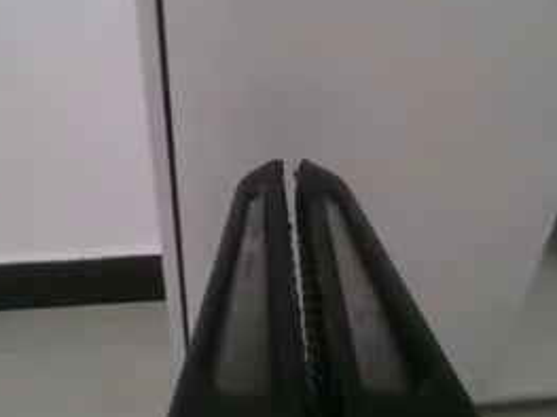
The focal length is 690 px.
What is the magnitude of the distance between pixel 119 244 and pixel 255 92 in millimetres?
429

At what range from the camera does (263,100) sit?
1.082 ft

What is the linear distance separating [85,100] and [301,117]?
32.5cm

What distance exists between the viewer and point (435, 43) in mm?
329

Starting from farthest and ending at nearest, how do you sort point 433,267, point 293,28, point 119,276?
point 119,276 → point 433,267 → point 293,28

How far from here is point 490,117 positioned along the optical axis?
0.364 m

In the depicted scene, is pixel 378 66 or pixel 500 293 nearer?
pixel 378 66

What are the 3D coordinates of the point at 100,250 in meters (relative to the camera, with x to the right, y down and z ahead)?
(-0.188, 0.044, 0.715)

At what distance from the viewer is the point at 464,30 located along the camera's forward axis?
1.075ft

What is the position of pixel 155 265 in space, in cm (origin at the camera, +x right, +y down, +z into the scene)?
(-13.3, 6.1, 73.0)

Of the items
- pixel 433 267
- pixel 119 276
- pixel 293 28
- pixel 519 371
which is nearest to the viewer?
pixel 293 28

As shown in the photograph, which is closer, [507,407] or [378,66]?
[378,66]

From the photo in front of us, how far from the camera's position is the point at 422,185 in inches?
15.16

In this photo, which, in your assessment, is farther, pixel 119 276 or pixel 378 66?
pixel 119 276

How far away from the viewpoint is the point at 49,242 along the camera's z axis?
69.9 centimetres

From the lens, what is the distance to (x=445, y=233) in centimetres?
41.4

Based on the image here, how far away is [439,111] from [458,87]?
0.015m

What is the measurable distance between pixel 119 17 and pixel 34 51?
79 millimetres

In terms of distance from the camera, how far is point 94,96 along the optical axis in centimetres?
60.3

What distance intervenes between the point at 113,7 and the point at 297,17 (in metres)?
0.297

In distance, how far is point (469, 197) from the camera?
399 millimetres

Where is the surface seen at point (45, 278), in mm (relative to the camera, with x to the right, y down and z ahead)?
(-248, 74, 719)

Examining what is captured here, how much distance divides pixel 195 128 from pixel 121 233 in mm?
400
